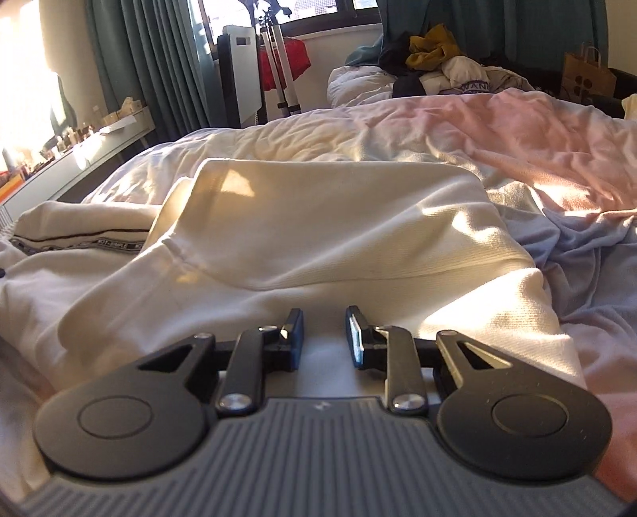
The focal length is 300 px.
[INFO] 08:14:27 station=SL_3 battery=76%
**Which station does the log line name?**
The log line names station SL_3.

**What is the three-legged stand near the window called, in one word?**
Tripod

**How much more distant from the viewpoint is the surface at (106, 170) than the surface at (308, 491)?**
Depth difference is 4.8 feet.

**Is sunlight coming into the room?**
Yes, sunlight is shining into the room.

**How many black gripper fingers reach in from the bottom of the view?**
There are two gripper fingers.

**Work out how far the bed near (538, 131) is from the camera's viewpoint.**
About 1.0 feet.

